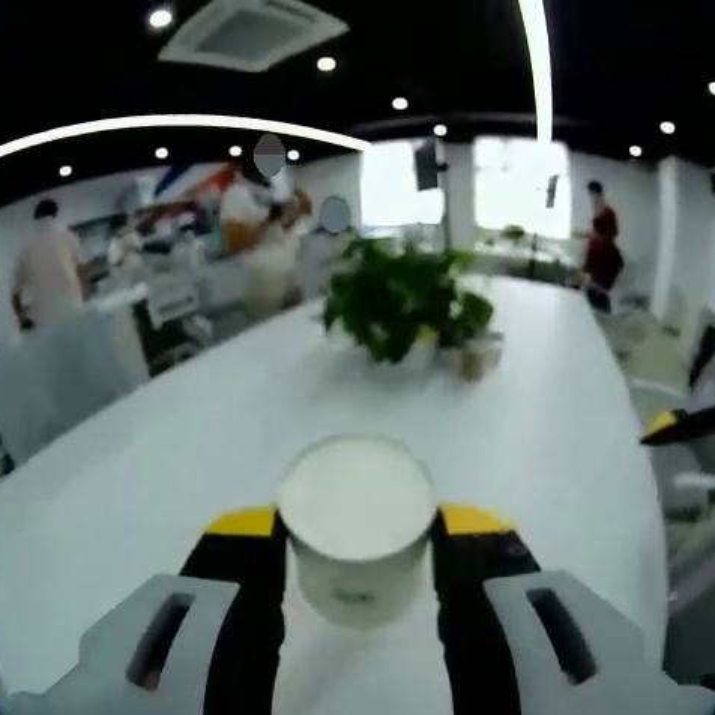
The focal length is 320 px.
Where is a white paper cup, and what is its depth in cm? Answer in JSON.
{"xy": [355, 499], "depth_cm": 9.2}
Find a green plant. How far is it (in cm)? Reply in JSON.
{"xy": [392, 296], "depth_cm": 57.4}
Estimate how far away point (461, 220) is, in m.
4.535
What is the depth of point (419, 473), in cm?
9.7
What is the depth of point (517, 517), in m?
0.364
